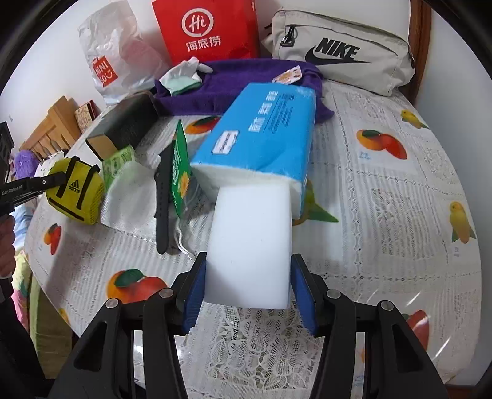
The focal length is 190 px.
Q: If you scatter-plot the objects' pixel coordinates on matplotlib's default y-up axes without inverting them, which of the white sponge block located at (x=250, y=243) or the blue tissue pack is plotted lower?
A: The blue tissue pack
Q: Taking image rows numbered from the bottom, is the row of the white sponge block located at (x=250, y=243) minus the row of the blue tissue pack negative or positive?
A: Negative
